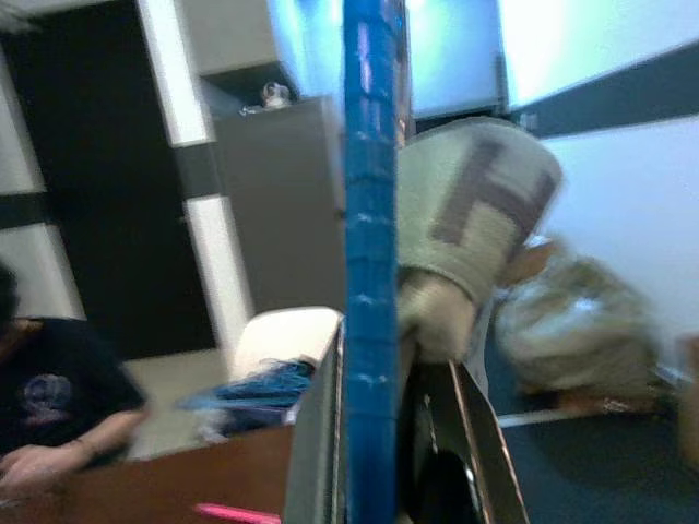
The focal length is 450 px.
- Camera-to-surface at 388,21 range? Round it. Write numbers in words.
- seven centimetres
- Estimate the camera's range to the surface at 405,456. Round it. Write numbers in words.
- seven centimetres
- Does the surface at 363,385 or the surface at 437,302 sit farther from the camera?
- the surface at 437,302
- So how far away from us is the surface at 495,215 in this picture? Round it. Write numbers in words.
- ten centimetres
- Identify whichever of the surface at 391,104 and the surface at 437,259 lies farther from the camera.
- the surface at 437,259
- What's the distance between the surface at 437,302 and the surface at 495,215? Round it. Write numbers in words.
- three centimetres
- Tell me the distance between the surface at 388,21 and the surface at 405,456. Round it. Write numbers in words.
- seven centimetres
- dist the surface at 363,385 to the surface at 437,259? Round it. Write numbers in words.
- four centimetres
